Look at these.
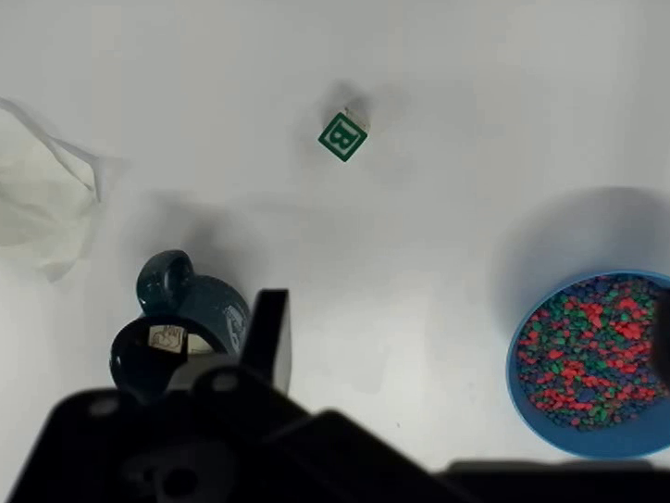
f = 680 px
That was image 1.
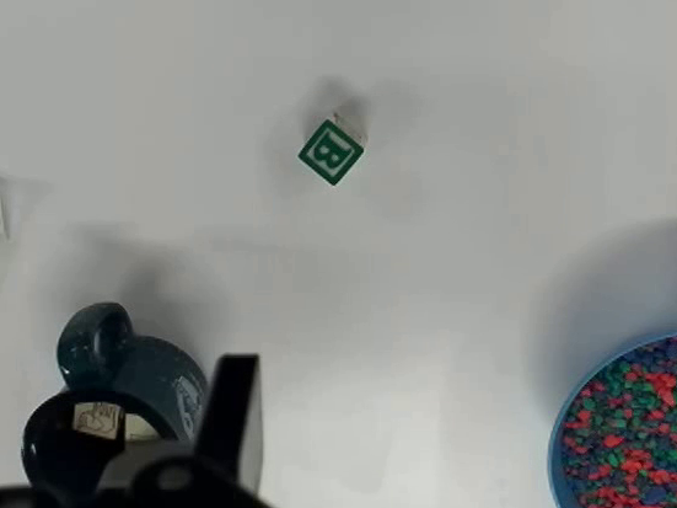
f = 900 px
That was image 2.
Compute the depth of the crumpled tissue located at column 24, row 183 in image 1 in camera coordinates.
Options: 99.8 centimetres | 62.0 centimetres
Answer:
62.0 centimetres
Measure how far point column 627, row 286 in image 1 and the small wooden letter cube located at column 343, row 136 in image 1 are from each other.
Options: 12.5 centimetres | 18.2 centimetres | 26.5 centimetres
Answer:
26.5 centimetres
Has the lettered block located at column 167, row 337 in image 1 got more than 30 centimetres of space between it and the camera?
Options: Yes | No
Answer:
Yes
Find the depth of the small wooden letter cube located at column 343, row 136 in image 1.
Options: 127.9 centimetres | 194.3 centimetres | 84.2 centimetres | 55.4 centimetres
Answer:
55.4 centimetres
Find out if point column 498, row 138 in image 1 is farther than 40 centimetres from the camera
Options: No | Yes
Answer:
Yes
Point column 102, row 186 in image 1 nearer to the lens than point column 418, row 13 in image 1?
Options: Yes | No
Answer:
No
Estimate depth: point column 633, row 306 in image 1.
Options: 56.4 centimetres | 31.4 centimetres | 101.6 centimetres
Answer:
56.4 centimetres
